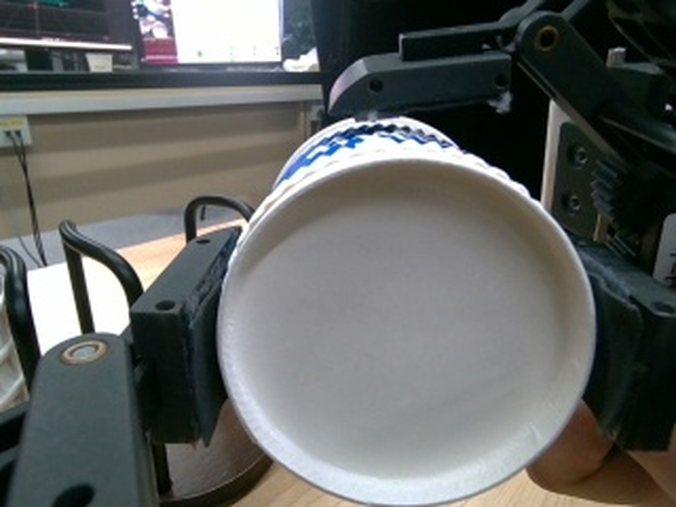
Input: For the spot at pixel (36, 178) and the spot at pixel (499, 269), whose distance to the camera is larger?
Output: spot at pixel (36, 178)
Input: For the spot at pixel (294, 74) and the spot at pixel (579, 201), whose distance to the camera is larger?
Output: spot at pixel (294, 74)
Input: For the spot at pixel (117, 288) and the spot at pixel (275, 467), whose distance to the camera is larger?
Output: spot at pixel (117, 288)
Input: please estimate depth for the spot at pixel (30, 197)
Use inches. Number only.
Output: 52.1
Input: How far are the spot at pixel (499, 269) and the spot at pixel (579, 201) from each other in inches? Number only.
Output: 4.5
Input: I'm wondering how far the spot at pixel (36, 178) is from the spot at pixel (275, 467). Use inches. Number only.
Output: 55.6
